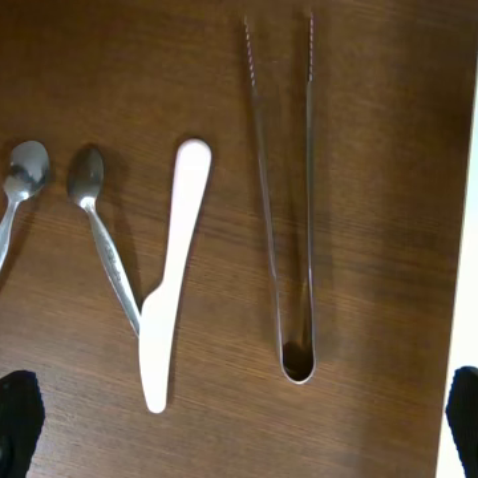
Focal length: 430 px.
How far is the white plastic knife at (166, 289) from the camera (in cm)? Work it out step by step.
Physical span ≈ 16.9 cm
Endpoints: (146, 398), (194, 140)
Apparent span = √((194 - 146)² + (398 - 140)²) = 262 px
Distance = focal length · physical span / apparent span = 430 · 16.9 / 262 = 27.7 cm
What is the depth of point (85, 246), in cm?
28.3
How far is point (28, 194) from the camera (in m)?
0.278
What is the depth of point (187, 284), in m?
0.278
